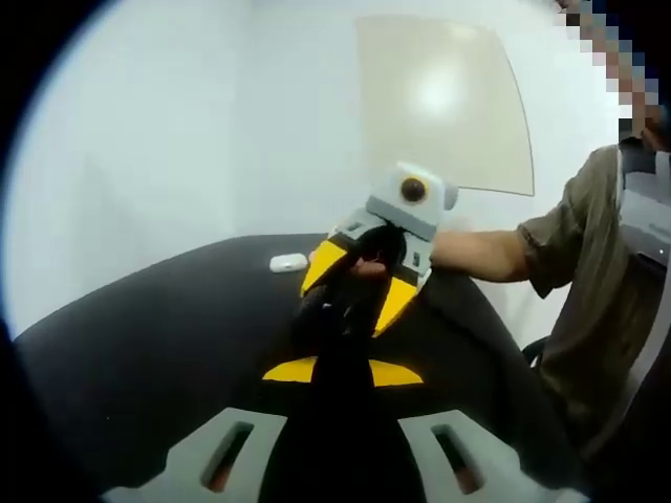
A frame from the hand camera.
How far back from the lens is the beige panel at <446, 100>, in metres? 0.515 m
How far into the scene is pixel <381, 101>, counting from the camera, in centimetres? 56.4 cm
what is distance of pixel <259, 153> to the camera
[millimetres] 685 mm
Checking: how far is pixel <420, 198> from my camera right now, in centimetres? 20.4 cm
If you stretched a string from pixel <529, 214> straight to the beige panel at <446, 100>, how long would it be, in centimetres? 47.4 cm
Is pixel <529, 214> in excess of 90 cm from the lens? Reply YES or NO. NO
